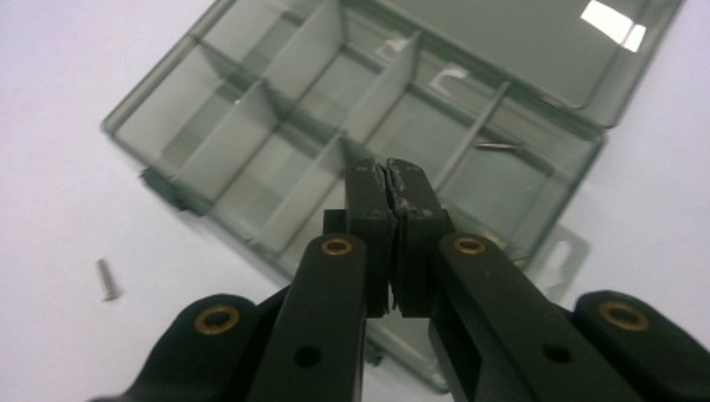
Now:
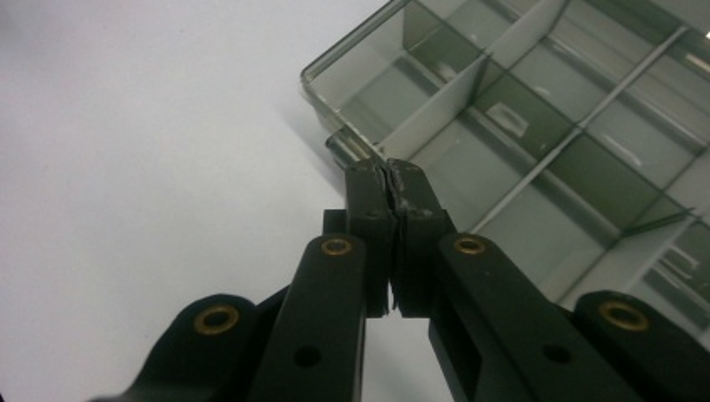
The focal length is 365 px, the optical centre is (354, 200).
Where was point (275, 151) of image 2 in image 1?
[119, 190]
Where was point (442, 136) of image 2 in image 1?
[265, 151]
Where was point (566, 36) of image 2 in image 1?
[364, 41]
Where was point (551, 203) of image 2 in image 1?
hidden
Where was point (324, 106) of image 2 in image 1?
[133, 150]
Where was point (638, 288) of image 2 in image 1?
hidden
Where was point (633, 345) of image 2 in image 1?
on the gripper
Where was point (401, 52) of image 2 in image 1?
[219, 81]
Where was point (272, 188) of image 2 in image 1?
[120, 225]
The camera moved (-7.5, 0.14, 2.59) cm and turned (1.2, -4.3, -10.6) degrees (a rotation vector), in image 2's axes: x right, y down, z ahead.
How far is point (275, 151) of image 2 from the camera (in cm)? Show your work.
Same point in image 1: (119, 190)
Lens distortion: small
Corrected for the turn = (119, 190) rotated by (-1.2, 4.3, 10.6) degrees = (161, 159)
Parallax in x = 161 - 275 = -114 px
Pixels from centre = 161 - 354 = -193 px
Depth = (focal length × move right - pixels from centre × move ahead) / parallax = (365 × (-7.5) - (-193) × 2.59) / (-114) = (-2737.5 - (-499.87)) / (-114) = -2237.63 / (-114) = 19.6 cm
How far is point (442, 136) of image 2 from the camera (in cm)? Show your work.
Same point in image 1: (265, 151)
Lens distortion: small
Corrected for the turn = (265, 151) rotated by (-1.2, 4.3, 10.6) degrees = (303, 147)
Parallax in x = 303 - 442 = -139 px
Pixels from centre = 303 - 354 = -51 px
Depth = (focal length × move right - pixels from centre × move ahead) / parallax = (365 × (-7.5) - (-51) × 2.59) / (-139) = (-2737.5 - (-132.09)) / (-139) = -2605.41 / (-139) = 18.7 cm
